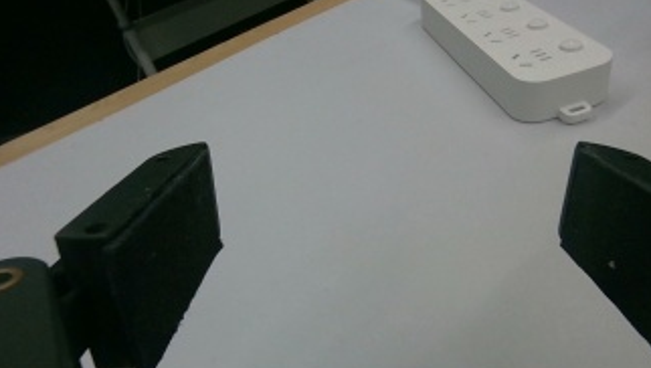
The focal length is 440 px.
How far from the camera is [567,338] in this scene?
0.170 meters

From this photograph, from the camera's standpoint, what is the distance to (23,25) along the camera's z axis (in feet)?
5.171

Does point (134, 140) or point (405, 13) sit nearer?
point (134, 140)

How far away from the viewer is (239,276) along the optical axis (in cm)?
23.9

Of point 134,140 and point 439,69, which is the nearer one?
point 439,69

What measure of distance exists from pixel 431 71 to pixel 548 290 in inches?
8.76

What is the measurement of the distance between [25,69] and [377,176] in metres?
1.821

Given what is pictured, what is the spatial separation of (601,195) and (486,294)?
4.65 inches

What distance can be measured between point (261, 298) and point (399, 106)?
0.182 m

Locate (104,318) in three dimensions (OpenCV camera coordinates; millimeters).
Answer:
(-35, 21, 72)

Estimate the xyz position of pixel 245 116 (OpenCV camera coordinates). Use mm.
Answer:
(-66, -56, 371)

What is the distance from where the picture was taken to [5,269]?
2.75 inches

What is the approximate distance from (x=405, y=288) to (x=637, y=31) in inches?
12.10

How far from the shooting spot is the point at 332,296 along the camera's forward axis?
21.5cm

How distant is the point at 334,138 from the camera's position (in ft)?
1.042

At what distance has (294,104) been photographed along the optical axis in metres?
0.369

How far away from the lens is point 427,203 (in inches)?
9.72

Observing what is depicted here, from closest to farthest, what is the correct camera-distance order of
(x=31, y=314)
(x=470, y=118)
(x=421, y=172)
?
1. (x=31, y=314)
2. (x=421, y=172)
3. (x=470, y=118)

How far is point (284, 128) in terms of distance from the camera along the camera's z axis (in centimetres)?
34.2

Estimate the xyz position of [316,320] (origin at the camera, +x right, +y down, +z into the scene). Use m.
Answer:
(-0.004, 0.064, 0.206)

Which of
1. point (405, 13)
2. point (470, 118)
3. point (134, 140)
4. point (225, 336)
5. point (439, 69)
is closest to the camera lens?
point (225, 336)

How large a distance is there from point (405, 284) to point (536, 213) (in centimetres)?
8.1

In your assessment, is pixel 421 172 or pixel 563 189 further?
pixel 421 172
